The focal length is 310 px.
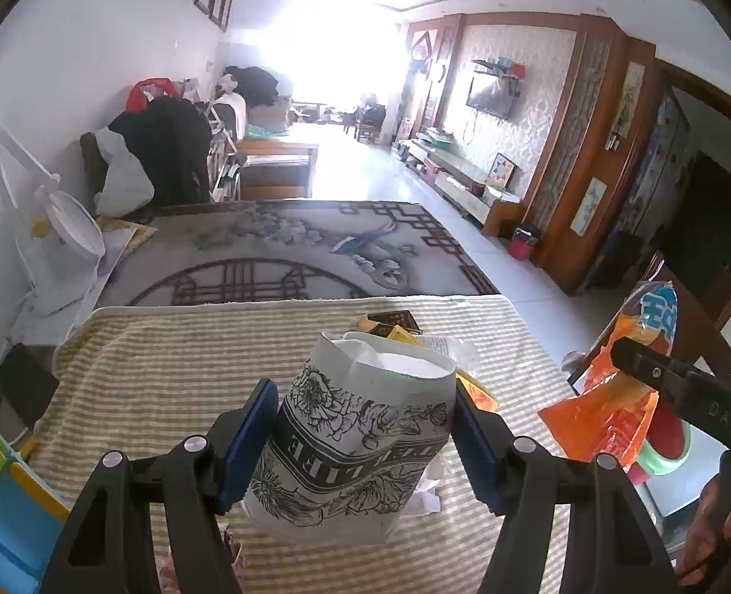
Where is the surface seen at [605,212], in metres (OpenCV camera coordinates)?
(1.771, -0.638, 1.687)

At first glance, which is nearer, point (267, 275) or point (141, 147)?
point (267, 275)

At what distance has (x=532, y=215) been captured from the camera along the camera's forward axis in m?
2.355

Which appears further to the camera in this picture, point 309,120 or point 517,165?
point 309,120

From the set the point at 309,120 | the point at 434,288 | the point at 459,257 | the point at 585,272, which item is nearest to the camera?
the point at 434,288

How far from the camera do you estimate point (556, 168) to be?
2.013m

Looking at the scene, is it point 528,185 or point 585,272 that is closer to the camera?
point 585,272

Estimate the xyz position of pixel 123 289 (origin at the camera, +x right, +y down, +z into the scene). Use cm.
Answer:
(-37.0, -1.5, 36.3)

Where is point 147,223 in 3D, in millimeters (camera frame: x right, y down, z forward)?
(-453, -158, 507)

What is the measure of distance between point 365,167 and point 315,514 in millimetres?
3667

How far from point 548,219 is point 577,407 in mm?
2588

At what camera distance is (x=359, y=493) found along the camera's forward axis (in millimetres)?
89

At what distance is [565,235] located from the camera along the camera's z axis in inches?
81.86

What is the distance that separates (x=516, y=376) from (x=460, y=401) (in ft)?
1.136

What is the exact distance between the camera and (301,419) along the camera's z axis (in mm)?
89

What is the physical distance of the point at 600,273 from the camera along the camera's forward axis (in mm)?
2081

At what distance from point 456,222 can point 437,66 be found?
2.544m

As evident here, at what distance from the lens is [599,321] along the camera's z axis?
195.1cm

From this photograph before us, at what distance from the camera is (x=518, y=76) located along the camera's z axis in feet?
6.952

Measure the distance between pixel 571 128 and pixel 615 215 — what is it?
77.0cm

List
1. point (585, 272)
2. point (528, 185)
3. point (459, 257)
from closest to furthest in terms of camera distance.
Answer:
point (459, 257) < point (585, 272) < point (528, 185)

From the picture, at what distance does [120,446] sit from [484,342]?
1.573ft

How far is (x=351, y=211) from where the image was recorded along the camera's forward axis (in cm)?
66.9
